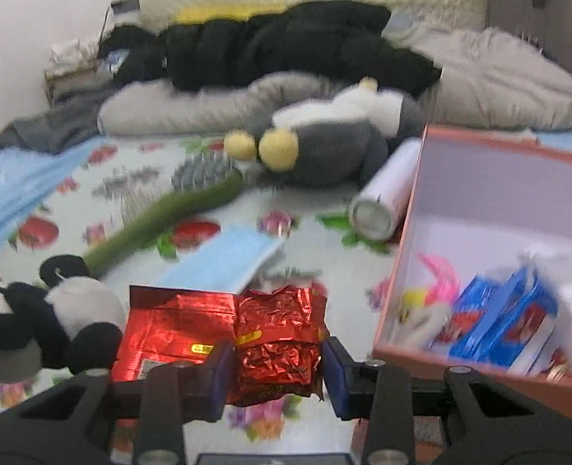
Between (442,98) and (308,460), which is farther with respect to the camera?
(442,98)

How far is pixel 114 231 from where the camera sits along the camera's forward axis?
504mm

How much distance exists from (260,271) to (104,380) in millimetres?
344

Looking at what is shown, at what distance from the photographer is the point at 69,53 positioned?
1.611 meters

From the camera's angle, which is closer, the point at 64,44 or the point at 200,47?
the point at 200,47

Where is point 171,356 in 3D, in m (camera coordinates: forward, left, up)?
(0.167, 0.052, -0.056)

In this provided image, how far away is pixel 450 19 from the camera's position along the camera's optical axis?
1687 mm

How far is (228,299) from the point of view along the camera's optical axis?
18.1 centimetres

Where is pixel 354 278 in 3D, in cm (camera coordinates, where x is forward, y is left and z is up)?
(41.1, -7.3, -4.8)

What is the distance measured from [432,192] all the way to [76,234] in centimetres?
49.2

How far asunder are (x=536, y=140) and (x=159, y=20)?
74.25 inches

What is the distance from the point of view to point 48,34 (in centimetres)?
155.2

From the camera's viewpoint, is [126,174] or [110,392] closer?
[110,392]

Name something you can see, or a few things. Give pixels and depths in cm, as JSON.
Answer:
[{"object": "open pink box", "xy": [443, 223], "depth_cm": 47.2}, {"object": "crinkled red foil packet", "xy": [269, 334], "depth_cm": 16.0}]

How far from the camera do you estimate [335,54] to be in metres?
0.680

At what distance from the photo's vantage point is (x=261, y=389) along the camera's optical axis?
0.486 feet

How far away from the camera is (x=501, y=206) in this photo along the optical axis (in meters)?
0.447

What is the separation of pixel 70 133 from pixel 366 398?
0.933 meters
